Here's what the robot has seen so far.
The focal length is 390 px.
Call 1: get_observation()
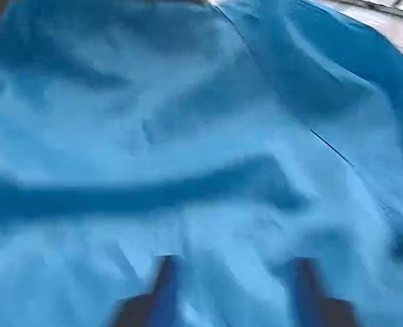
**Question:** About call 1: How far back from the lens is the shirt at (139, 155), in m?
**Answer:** 0.369 m

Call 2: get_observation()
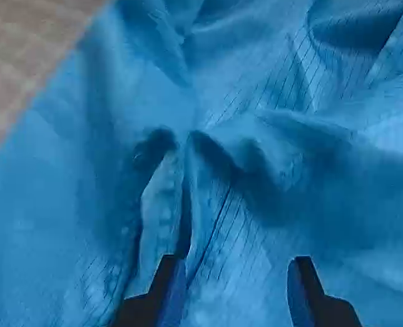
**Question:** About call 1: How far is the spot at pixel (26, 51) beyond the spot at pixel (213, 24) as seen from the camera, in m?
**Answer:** 0.082 m

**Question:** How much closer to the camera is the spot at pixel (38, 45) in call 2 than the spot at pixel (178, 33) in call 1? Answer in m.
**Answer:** 0.107 m

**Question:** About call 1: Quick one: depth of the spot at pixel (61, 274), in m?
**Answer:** 0.315 m

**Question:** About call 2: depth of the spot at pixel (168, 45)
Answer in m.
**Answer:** 0.251 m

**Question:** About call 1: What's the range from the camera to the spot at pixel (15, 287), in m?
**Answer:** 0.315 m

